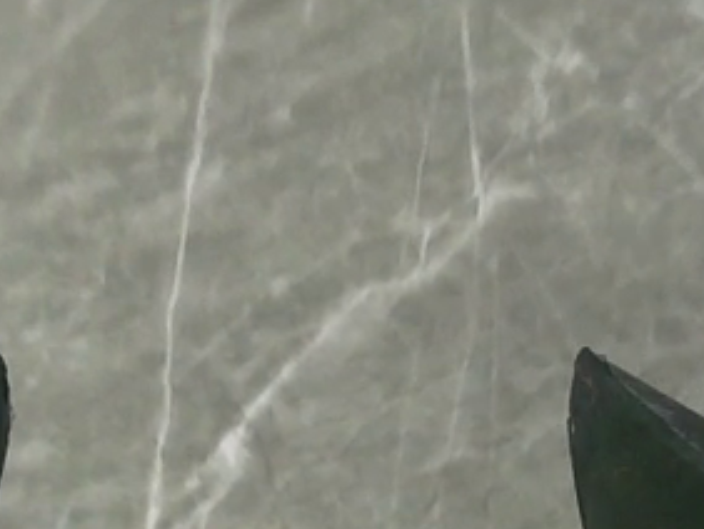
Relative to the camera, is point 146,76 nearer than point 510,335? Return a boolean. Answer: False
Is point 338,111 at a shallower depth than point 652,447? Return a boolean. Answer: False
What's the distance from my viewpoint to point 38,255? (in mm) Answer: 399 mm.
